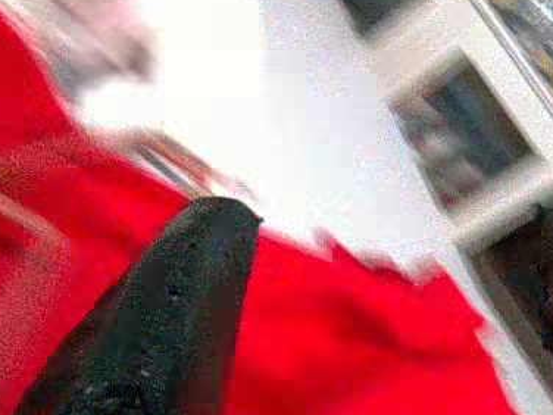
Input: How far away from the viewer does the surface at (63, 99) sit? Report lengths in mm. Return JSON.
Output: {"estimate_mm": 266}
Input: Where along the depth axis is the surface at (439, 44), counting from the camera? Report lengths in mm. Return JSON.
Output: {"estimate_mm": 1070}
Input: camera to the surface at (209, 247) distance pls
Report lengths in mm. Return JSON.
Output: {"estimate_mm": 84}
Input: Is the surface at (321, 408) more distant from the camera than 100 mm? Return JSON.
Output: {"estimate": true}
